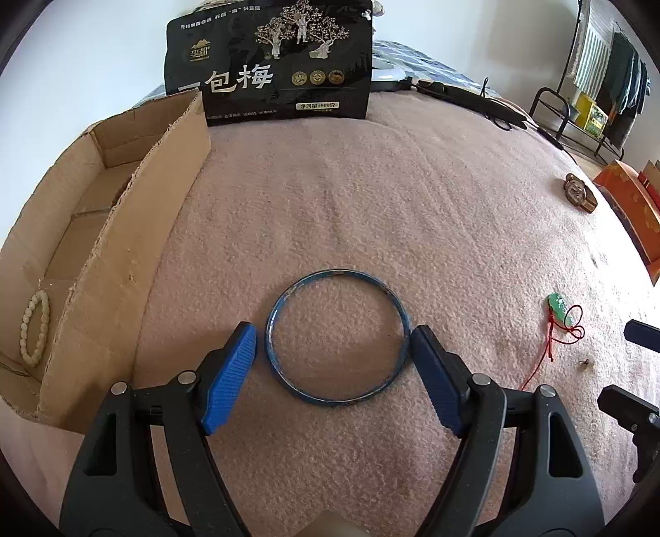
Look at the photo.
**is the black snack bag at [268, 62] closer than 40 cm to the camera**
Yes

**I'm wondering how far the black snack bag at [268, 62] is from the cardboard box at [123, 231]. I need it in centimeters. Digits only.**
23.0

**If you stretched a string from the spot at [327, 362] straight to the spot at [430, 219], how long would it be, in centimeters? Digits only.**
11.7

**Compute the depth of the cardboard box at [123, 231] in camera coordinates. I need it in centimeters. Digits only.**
8.9

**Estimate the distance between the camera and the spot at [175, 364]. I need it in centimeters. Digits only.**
10.4

